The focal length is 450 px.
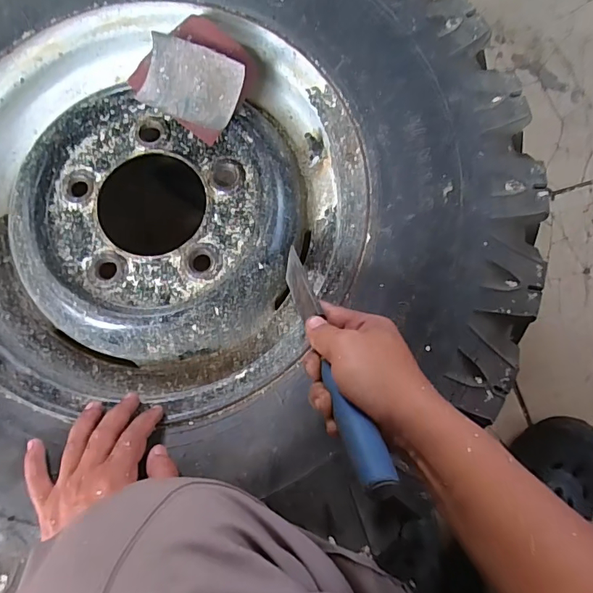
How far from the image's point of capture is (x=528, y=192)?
0.424m

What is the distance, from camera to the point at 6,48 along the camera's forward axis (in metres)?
0.475

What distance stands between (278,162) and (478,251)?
0.219m

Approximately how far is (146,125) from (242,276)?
0.669ft

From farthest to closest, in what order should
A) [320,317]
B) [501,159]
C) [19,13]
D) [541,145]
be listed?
[541,145] → [19,13] → [501,159] → [320,317]

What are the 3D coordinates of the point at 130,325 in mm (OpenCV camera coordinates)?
(-162, 29, 435)

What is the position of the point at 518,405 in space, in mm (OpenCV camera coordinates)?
(289, 142, 583)

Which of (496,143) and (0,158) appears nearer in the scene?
(496,143)

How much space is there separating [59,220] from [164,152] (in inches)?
5.17

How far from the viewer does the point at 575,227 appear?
624 millimetres

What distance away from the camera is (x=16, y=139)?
1.657 ft

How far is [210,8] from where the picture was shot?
0.485 m

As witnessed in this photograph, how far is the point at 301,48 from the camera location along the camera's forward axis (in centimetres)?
47.3

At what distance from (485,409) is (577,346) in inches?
11.48

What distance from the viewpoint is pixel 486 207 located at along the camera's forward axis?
1.345 feet

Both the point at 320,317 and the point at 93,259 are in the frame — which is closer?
the point at 320,317

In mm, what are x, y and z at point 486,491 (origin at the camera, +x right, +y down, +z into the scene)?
(107, 109, 252)

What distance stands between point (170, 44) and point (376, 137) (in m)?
0.229

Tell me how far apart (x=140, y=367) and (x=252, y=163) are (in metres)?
0.245

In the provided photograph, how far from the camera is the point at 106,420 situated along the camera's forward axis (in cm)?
38.6

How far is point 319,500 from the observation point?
0.371m

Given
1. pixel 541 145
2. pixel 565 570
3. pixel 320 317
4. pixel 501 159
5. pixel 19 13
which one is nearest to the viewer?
pixel 565 570

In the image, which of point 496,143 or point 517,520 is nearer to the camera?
point 517,520
